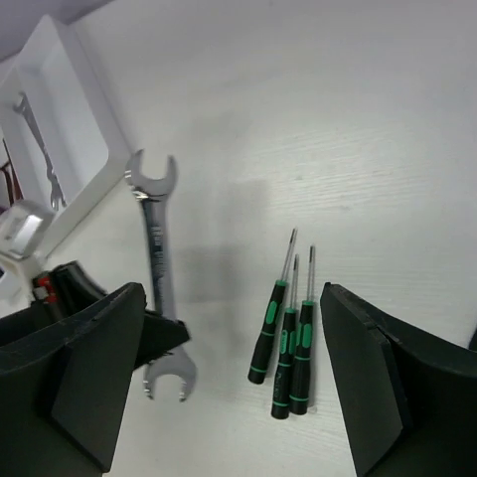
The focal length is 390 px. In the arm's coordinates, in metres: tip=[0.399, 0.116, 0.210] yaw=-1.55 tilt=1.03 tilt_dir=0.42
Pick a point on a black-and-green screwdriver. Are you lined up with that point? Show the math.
Black-and-green screwdriver: at (299, 390)
Spot straight below the gripper: (372, 274)
Gap right in the picture: about -0.060 m
Gap up in the picture: about -0.100 m
Picture right, in the arm's axes = (cos(yaw), sin(yaw)) = (cos(-1.55), sin(-1.55)) = (0.021, -1.000)
Picture up, in the arm's axes = (-sin(yaw), cos(yaw)) = (1.000, 0.021)
Move = gap right * picture right + gap up * picture up = -0.060 * (0.021, -1.000) + (-0.100) * (1.000, 0.021) = (-0.101, 0.058) m
Target = tip + move = (0.399, 0.116) + (-0.101, 0.058) = (0.298, 0.174) m
Length of the move = sqrt((-0.101)^2 + 0.058^2) = 0.116 m
Lined up (within 0.02 m)? 0.116 >= 0.02, so no
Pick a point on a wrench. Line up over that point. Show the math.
Wrench: at (151, 193)
Spot straight below the gripper: (372, 274)
Gap right in the picture: about -0.145 m
Gap up in the picture: about 0.066 m
Picture right, in the arm's axes = (cos(yaw), sin(yaw)) = (cos(-1.55), sin(-1.55)) = (0.021, -1.000)
Picture up, in the arm's axes = (-sin(yaw), cos(yaw)) = (1.000, 0.021)
Move = gap right * picture right + gap up * picture up = -0.145 * (0.021, -1.000) + 0.066 * (1.000, 0.021) = (0.063, 0.146) m
Target = tip + move = (0.399, 0.116) + (0.063, 0.146) = (0.462, 0.262) m
Length of the move = sqrt(0.063^2 + 0.146^2) = 0.159 m
Lined up before the move (within 0.02 m)? 0.159 >= 0.02, so no
